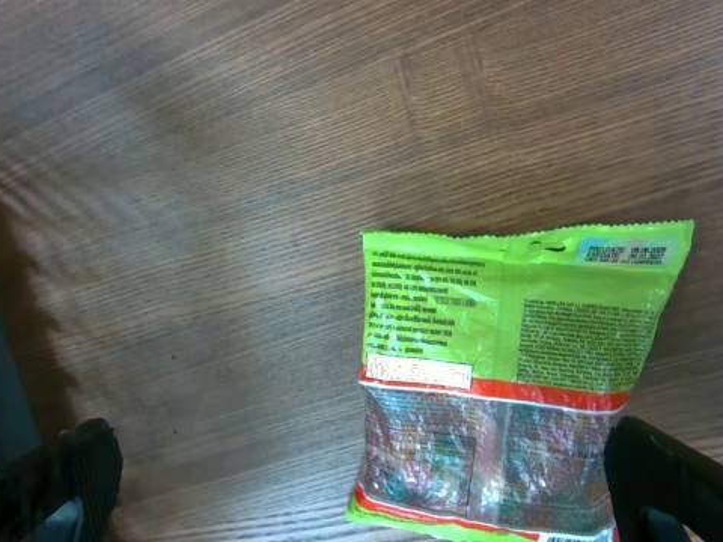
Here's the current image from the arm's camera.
Prompt: Is the camera closer to the point at (160, 350) than to the point at (538, 497)?
Response: no

Prompt: which one is more distant the point at (143, 182) or the point at (475, 247)
Response: the point at (143, 182)

Prompt: Checking: how far is the point at (386, 478) from my camera right now?
Response: ~24.6 cm

Prompt: For this image, determine the depth of the point at (686, 392).
Response: ~24.0 cm

Prompt: what depth is the point at (369, 158) at
Response: ~24.9 cm

